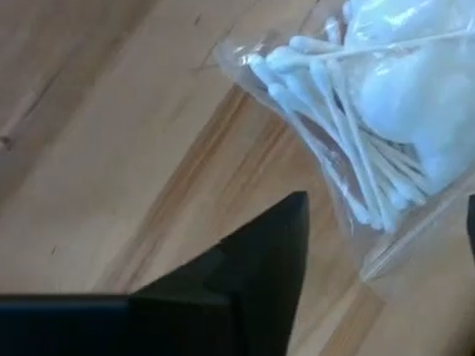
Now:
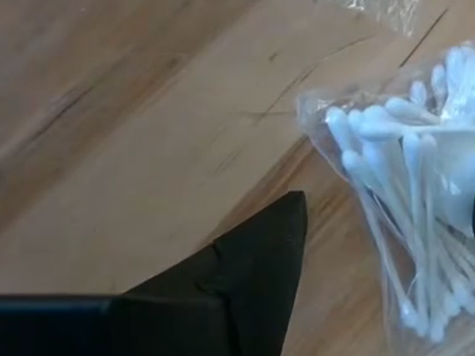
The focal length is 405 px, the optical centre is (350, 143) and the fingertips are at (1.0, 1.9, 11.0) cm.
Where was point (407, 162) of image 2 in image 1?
[318, 85]
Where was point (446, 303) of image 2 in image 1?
[392, 198]
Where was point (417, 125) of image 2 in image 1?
[322, 53]
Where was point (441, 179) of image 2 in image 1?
[354, 95]
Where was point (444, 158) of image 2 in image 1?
[351, 77]
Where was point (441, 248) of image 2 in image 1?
[375, 152]
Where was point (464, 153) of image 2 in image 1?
[368, 70]
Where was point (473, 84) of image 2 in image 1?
[364, 10]
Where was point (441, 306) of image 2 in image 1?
[389, 202]
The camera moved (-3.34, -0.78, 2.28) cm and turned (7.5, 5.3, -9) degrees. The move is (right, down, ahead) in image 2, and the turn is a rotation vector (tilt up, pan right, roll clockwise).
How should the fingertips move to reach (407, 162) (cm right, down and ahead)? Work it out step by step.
Match in image 1: (318, 85)
Lens distortion: small
Without the rotation = (318, 85) rotated by (-7.5, -5.3, 9) degrees = (286, 131)
Parallax in x = 286 - 407 = -121 px
Pixels from centre = 286 - 350 = -64 px
Depth = (focal length × move right - pixels from centre × move ahead) / parallax = (405 × (-3.34) - (-64) × 2.28) / (-121) = (-1352.7 - (-145.92)) / (-121) = -1206.78 / (-121) = 10.0 cm
Right of the camera = (x - centre x) × depth / focal length = (407 - 350) × 10.0 / 405 = 1.4 cm
Down from the camera = (y - centre y) × depth / focal length = (162 - 143) × 10.0 / 405 = 0.5 cm
From the fingertips = (right, down, depth) - fingertips = (1.4, 0.5, 10.0) - (1.0, 1.9, 11.0) = (0.4, -1.4, -1.0) cm
Between the fingers? maybe
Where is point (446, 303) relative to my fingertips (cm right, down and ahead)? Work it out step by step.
Match in image 1: (392, 198)
Lens distortion: small
Without the rotation = (392, 198) rotated by (-7.5, -5.3, 9) degrees = (342, 256)
Parallax in x = 342 - 446 = -104 px
Pixels from centre = 342 - 350 = -8 px
Depth = (focal length × move right - pixels from centre × move ahead) / parallax = (405 × (-3.34) - (-8) × 2.28) / (-104) = (-1352.7 - (-18.24)) / (-104) = -1334.46 / (-104) = 12.8 cm
Right of the camera = (x - centre x) × depth / focal length = (446 - 350) × 12.8 / 405 = 3.0 cm
Down from the camera = (y - centre y) × depth / focal length = (303 - 143) × 12.8 / 405 = 5.1 cm
From the fingertips = (right, down, depth) - fingertips = (3.0, 5.1, 12.8) - (1.0, 1.9, 11.0) = (2.0, 3.2, 1.8) cm
Between the fingers? no
